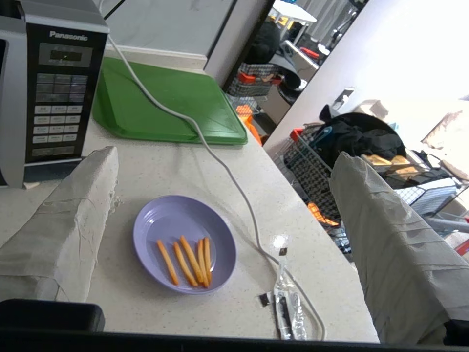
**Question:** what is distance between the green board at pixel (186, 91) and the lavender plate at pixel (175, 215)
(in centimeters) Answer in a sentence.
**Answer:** Between the green board at pixel (186, 91) and the lavender plate at pixel (175, 215), the distance is 41.0 centimetres.

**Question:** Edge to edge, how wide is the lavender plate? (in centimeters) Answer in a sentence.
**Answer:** The span of the lavender plate from edge to edge is 19.4 centimetres.

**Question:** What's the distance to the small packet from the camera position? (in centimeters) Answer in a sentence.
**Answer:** From the viewpoint of this photo, the small packet is 58.0 centimetres away.

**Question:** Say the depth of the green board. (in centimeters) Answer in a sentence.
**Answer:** Measured from the camera, the green board is 87.3 centimetres away.

